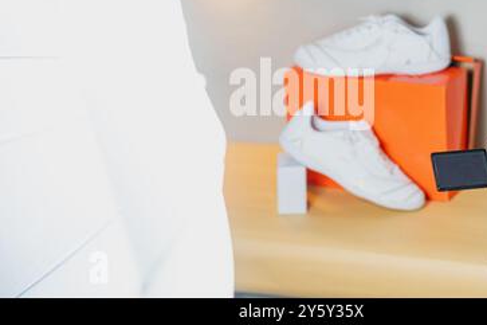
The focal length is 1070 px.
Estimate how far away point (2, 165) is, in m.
1.29
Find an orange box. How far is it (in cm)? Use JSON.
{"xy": [399, 113], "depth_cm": 200.0}
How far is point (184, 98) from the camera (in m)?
1.41
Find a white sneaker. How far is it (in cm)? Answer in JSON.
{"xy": [380, 49], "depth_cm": 204.6}
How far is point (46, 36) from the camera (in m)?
1.31
